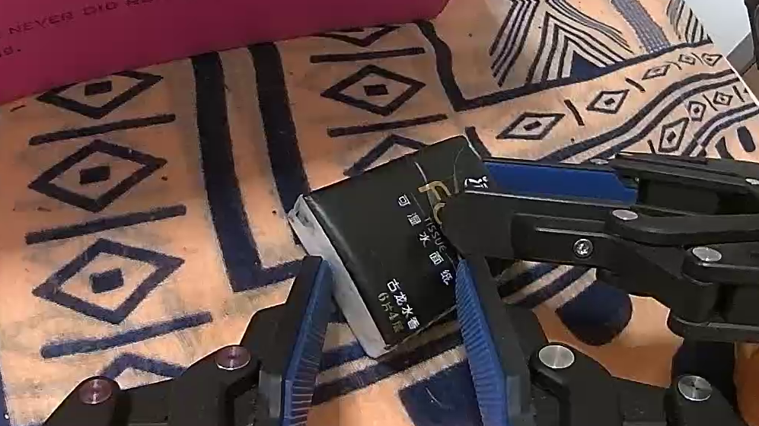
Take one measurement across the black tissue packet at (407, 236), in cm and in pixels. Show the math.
Actual size ~ 4.6 cm
Edge pixels: (379, 165), (441, 320)
Size in pixels = sqrt((441 - 379)**2 + (320 - 165)**2) = 167 px
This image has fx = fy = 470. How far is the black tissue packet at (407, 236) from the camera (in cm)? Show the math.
Depth = focal length * actual size / size in pixels = 470 * 4.6 / 167 = 12.9 cm
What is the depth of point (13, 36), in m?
0.098
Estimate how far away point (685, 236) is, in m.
0.093
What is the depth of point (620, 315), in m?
0.154
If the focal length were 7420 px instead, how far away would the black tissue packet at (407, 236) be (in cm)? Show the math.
Depth = focal length * actual size / size in pixels = 7420 * 4.6 / 167 = 204.4 cm
